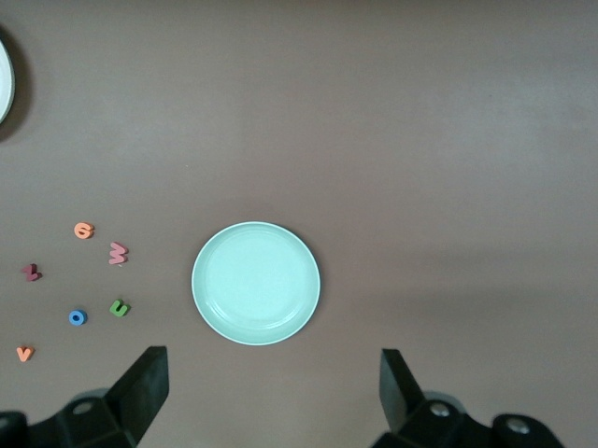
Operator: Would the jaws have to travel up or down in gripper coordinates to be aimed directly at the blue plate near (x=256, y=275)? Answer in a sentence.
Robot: In the gripper's own frame, the vertical direction toward the blue plate near (x=256, y=275) is down.
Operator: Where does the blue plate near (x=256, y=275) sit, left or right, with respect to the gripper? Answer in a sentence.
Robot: Compared with the jaws, the blue plate near (x=256, y=275) is off to the left.
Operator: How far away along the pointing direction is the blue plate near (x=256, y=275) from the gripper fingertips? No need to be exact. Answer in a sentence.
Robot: The blue plate near (x=256, y=275) lies ahead of the gripper tips, along the gripper axis, by 41 cm.
